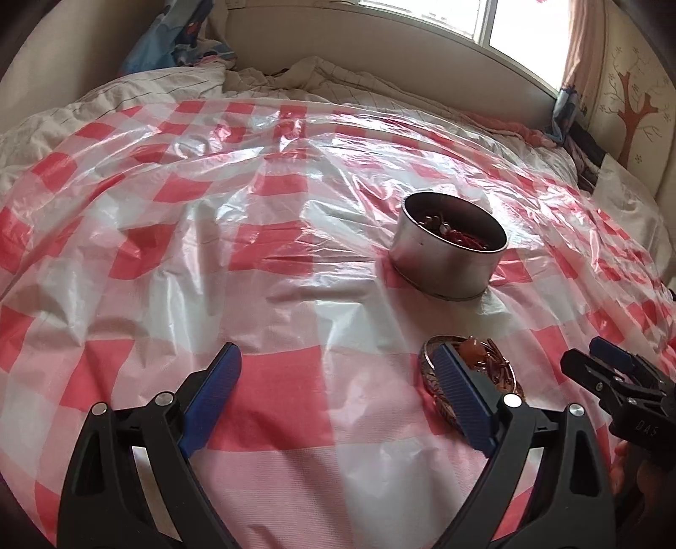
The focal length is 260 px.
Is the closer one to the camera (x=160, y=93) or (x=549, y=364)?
(x=549, y=364)

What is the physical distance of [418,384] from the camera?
0.131 meters

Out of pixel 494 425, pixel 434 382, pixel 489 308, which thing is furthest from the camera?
pixel 489 308

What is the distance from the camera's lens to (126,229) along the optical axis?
172 mm

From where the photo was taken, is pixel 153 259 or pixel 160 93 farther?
pixel 160 93

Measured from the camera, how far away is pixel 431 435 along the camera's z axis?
0.357 ft

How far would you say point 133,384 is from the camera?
0.310 ft

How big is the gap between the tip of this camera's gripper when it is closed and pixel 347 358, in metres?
0.013

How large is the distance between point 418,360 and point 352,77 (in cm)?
98.5

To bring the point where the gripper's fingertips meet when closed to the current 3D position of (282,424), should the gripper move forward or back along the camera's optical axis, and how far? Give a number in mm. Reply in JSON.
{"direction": "back", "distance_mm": 30}

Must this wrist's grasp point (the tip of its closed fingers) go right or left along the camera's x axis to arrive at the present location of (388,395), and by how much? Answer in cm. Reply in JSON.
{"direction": "right", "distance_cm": 2.7}

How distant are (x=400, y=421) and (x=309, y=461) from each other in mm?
50

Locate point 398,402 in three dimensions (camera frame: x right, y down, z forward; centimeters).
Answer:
(3.3, 6.6, 12.1)

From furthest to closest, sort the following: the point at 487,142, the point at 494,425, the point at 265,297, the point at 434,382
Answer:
the point at 487,142
the point at 265,297
the point at 434,382
the point at 494,425

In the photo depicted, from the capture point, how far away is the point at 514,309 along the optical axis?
184 millimetres

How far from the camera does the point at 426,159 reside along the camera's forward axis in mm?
420

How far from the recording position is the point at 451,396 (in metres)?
0.089

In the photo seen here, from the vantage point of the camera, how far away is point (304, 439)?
9.6 centimetres

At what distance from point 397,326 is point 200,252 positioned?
0.459 feet

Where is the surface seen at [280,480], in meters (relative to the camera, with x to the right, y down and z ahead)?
(-0.022, 0.082, 0.079)

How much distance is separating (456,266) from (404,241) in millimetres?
44

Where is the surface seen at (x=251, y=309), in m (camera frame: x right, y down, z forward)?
(-0.049, 0.020, 0.145)

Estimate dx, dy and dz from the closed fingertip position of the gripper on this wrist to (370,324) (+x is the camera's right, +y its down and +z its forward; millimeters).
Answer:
(21, -5, 24)

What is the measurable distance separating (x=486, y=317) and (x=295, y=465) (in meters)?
0.168

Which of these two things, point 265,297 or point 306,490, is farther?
point 265,297

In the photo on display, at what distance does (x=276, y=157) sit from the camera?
0.324 m

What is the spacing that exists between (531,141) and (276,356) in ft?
4.314
